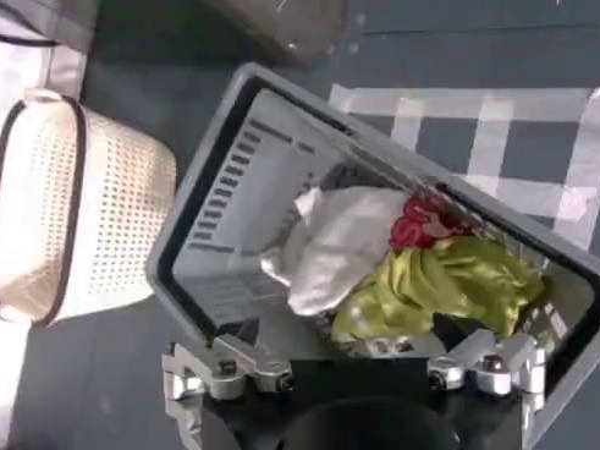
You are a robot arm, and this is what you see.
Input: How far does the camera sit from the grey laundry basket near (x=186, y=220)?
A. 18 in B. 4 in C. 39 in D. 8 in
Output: A. 18 in
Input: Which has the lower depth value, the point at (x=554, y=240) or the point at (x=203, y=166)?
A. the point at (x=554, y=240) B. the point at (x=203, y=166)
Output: A. the point at (x=554, y=240)
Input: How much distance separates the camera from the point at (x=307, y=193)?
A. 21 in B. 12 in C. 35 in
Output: A. 21 in
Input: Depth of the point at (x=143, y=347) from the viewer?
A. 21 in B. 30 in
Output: B. 30 in
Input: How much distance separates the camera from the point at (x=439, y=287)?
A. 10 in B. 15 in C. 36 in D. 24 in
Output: B. 15 in
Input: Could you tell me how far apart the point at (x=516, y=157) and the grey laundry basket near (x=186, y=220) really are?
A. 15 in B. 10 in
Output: A. 15 in
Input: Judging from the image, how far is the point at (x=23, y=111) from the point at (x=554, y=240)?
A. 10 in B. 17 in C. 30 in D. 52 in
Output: C. 30 in
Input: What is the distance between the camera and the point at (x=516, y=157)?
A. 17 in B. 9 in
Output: A. 17 in
